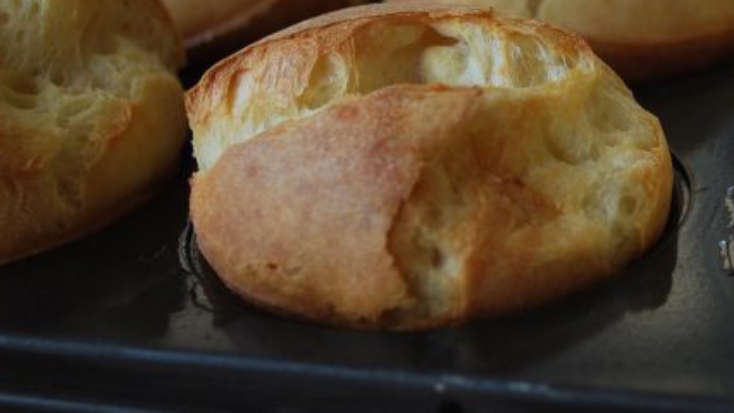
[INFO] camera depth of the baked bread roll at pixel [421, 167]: 289 mm
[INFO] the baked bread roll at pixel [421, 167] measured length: 75 mm
